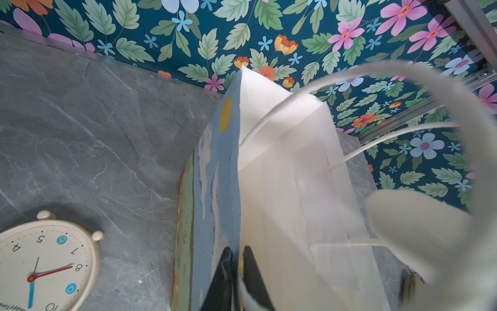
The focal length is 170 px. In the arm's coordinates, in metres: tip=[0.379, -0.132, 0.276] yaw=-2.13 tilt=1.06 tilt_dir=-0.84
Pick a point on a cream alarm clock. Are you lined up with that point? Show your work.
Cream alarm clock: pixel (40, 263)
Where the gripper would land if it went straight down: (205, 260)
Offset right in the image ≈ -0.155 m
Offset up in the image ≈ -0.001 m
Image right, in the arm's axes = (cos(yaw), sin(yaw)) = (cos(-2.13), sin(-2.13)) = (-0.531, -0.848)
Image up, in the arm's axes = (-sin(yaw), cos(yaw)) = (0.848, -0.531)
Move = offset right * image right + offset up * image up = -0.155 * (-0.531, -0.848) + (-0.001) * (0.848, -0.531) = (0.081, 0.132) m
New position = tip + move = (0.379, -0.132) + (0.081, 0.132) = (0.460, 0.000) m
Distance to move = sqrt(0.081^2 + 0.132^2) = 0.155 m
Lined up (within 0.02 m)? 0.155 >= 0.02, so no
